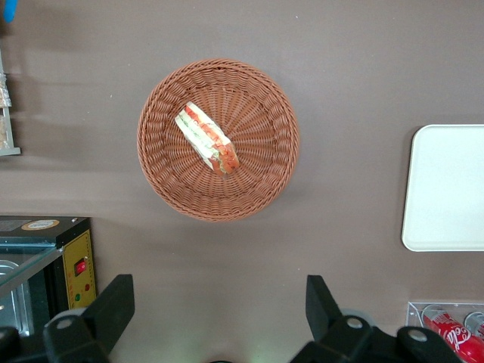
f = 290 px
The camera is 589 millimeters above the table.
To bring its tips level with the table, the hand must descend 440 millimeters.
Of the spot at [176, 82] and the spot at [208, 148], the spot at [176, 82] is lower.
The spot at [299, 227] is 0 millimeters above the table.
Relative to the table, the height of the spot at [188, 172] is 16 millimeters.
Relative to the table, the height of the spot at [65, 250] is 103 millimeters.
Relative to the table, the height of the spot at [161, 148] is 19 millimeters.
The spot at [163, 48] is 0 millimeters above the table.
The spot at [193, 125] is 74 millimeters above the table.
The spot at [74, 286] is 88 millimeters above the table.
